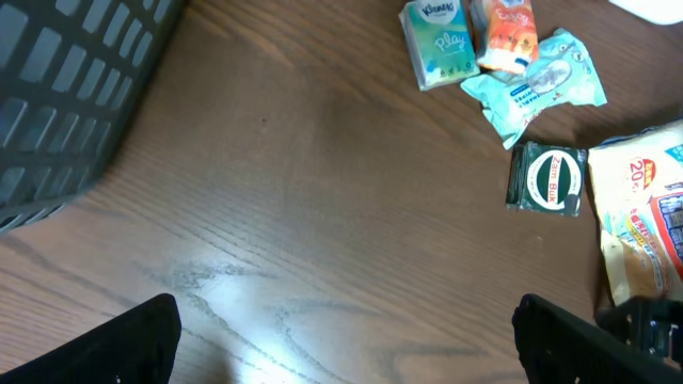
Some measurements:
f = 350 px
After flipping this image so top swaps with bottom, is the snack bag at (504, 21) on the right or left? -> Right
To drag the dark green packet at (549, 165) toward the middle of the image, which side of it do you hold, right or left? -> Left
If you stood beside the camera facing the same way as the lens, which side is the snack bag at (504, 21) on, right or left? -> Right
